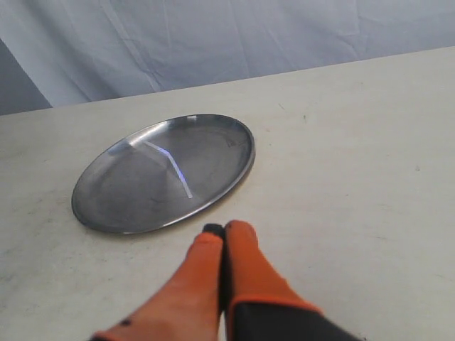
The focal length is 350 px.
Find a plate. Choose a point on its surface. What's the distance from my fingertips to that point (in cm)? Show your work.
Where the fingertips would meet: pixel (224, 249), depth ≈ 12.0 cm
Plate: pixel (121, 202), depth ≈ 45.8 cm
Ahead = object depth − fingertip depth = 45.8 − 12.0 = 33.8 cm
Right of the fingertips ≈ -13.6 cm
Down from the fingertips ≈ 2.9 cm
Total distance = √(ahead² + right² + down²) = √(33.8² + (-13.6)² + 2.9²) = 36.5 cm
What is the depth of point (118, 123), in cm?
67.8
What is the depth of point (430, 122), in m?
0.422
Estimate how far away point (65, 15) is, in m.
0.869
